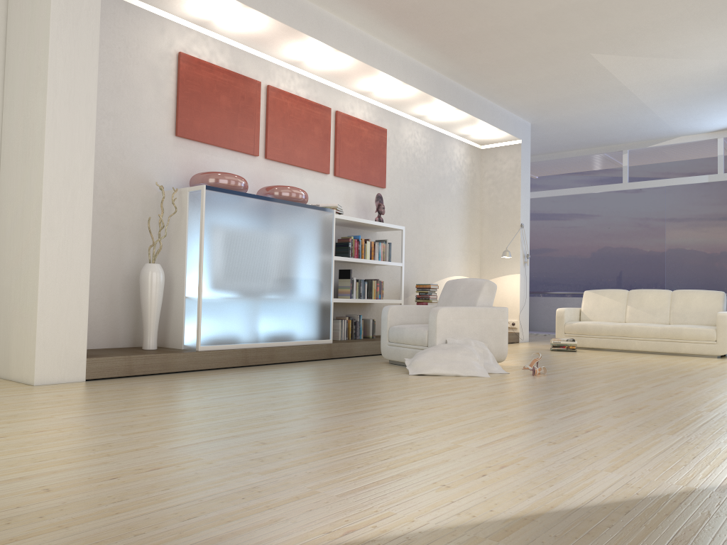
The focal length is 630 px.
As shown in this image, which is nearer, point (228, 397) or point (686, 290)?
point (228, 397)

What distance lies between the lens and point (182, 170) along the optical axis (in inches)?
233

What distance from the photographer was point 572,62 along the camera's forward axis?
770cm

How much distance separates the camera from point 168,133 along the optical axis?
5.82 meters

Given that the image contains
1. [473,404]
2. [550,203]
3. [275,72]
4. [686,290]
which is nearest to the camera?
[473,404]

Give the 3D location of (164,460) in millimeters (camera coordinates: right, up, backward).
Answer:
(-743, -703, -2348)

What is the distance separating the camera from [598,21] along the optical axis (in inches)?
259

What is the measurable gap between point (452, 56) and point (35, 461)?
21.8ft

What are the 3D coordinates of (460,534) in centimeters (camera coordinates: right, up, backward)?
(26, -69, -167)

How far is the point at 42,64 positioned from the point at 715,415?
4833mm

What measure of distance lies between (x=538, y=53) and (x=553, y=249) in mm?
9617

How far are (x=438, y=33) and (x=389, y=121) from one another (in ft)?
5.62

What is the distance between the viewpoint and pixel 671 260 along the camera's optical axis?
11.0 metres

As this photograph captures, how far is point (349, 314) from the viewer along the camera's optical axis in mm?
7477

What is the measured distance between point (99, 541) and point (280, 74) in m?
6.09

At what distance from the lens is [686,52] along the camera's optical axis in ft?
24.1

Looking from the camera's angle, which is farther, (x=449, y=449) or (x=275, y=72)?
(x=275, y=72)

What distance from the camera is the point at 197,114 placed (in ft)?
19.7

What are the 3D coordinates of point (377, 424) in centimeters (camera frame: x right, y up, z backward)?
(7, -75, -312)

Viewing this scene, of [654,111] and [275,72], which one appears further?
[654,111]

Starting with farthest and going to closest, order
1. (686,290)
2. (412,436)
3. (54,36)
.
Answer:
(686,290), (54,36), (412,436)

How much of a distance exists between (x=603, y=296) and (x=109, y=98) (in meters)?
7.09

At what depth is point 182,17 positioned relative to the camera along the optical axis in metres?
5.91
